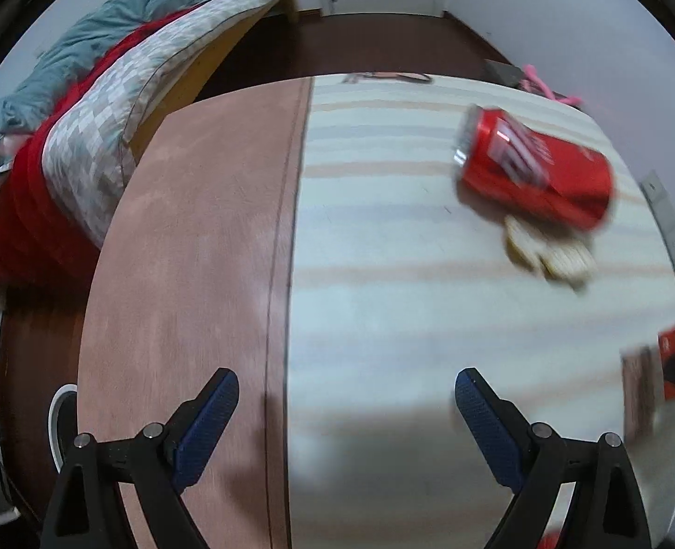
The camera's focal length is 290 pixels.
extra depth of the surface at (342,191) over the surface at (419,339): 4.3 cm
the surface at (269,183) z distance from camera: 19.7 cm
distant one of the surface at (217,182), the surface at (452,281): the surface at (217,182)
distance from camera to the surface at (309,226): 17.9 cm
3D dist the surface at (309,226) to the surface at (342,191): 3.4 cm
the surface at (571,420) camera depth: 11.3 cm
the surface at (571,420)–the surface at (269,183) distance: 26.0 cm
